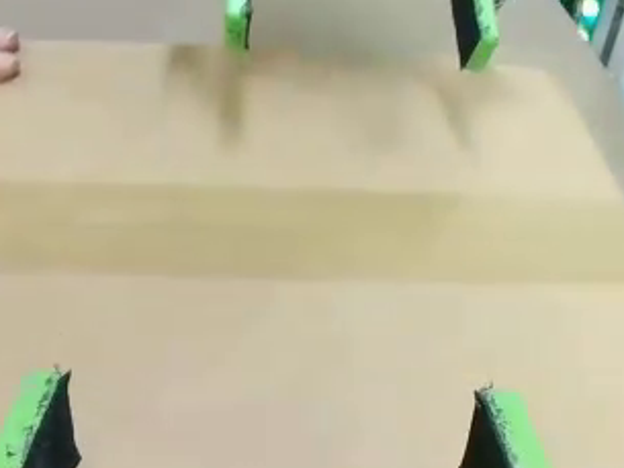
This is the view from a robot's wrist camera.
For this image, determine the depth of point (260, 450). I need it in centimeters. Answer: 18.9
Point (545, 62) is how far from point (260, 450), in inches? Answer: 18.4
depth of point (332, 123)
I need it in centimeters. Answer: 29.7
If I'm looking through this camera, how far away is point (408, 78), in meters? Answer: 0.328
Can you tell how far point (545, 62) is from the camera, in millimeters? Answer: 566
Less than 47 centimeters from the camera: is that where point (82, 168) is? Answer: yes
